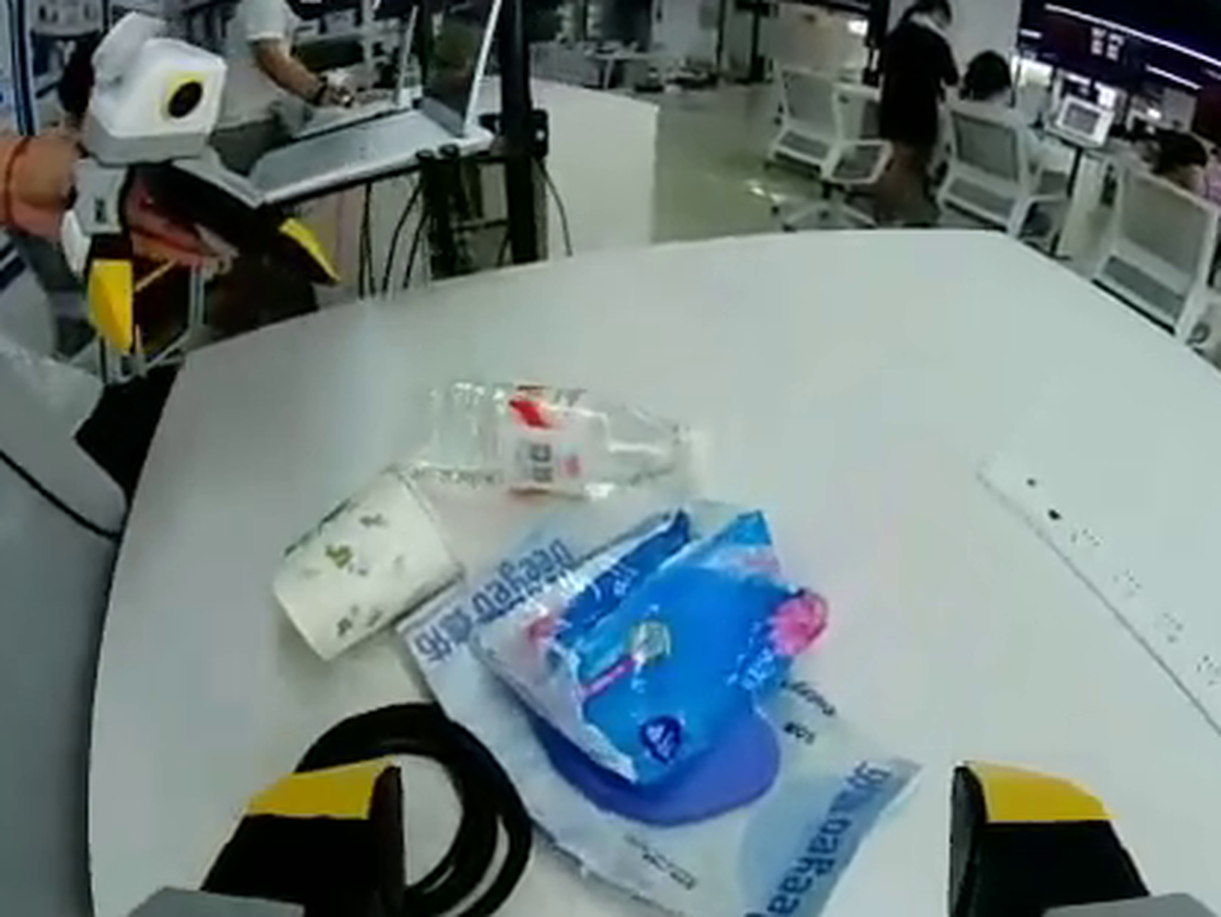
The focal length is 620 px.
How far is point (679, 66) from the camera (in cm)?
462.6
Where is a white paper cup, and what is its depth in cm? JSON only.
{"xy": [373, 558], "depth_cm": 24.7}
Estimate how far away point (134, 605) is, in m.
0.271
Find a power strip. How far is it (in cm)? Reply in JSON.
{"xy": [1048, 511], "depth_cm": 36.5}
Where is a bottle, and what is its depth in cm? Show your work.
Location: (502, 437)
Edges: (544, 492), (556, 389)
Size in pixels = √((556 − 544)² + (492 − 389)²) = 104 px
True size ≈ 5.6 cm
Distance = focal length × true size ÷ size in pixels = 620 × 5.6 ÷ 104 = 33.4 cm
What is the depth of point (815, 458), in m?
0.395
